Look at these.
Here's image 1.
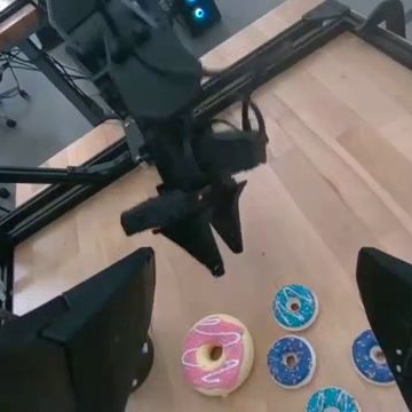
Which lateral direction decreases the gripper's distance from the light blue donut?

right

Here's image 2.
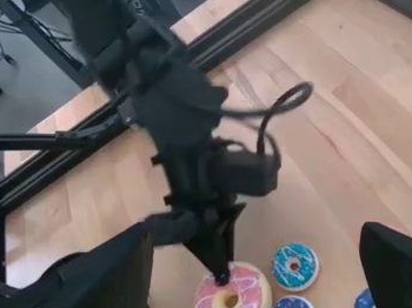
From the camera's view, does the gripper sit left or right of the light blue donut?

left

